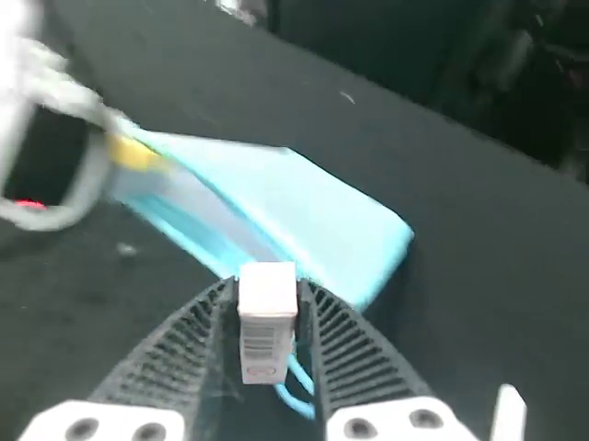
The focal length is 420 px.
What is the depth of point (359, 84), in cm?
44.8
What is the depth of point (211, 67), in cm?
43.8
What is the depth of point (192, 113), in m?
0.387
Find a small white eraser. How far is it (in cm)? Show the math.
Position in the image: (265, 333)
Opposite edges: (240, 323), (294, 323)
Size in the image = 294 − 240 = 54 px
True size ≈ 1.6 cm
Distance from the camera = focal length × true size ÷ size in the image = 420 × 1.6 ÷ 54 = 12.4 cm
